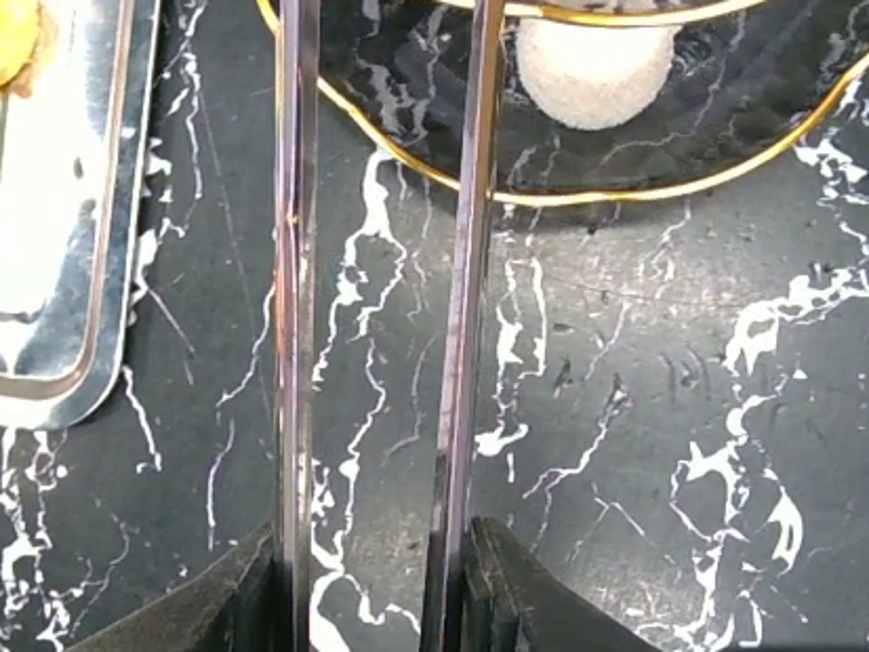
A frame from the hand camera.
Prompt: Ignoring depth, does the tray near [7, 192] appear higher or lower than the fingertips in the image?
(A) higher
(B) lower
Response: A

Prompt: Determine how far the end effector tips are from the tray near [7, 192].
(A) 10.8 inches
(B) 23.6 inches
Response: A

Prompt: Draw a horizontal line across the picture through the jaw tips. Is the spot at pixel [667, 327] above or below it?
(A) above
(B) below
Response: A

